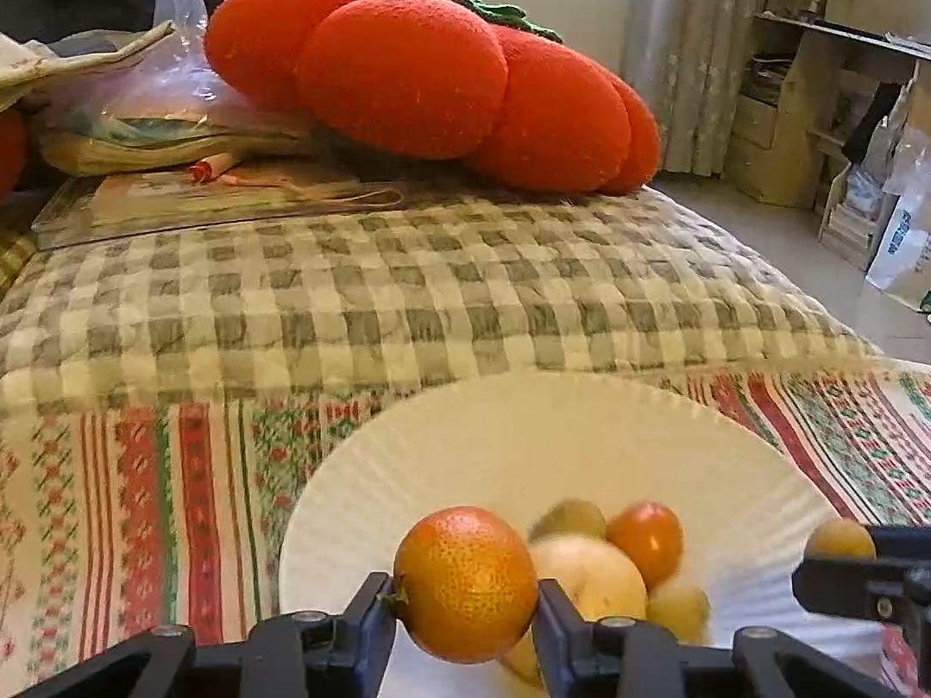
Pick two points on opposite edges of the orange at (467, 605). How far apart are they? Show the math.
Real span ~ 3.5 cm
Edge pixels: (459, 506), (472, 663)
Span in pixels = sqrt((472 - 459)**2 + (663 - 506)**2) = 158 px
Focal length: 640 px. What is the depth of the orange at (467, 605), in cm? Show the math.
Depth = focal length * real span / span in pixels = 640 * 3.5 / 158 = 14.2 cm
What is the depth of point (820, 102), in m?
1.834
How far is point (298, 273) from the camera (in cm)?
30.7
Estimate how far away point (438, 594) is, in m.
0.133
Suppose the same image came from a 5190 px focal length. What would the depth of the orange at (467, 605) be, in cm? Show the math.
Depth = focal length * real span / span in pixels = 5190 * 3.5 / 158 = 115.0 cm
